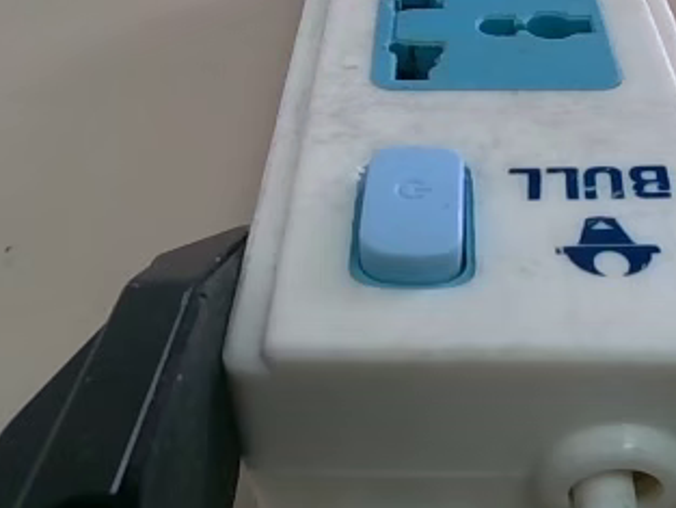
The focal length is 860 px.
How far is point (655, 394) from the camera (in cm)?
7.9
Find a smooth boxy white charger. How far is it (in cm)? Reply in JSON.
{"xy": [512, 318], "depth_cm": 7.9}
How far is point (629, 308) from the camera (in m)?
0.080
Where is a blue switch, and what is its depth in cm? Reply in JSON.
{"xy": [411, 206], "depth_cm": 8.5}
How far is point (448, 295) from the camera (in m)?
0.082
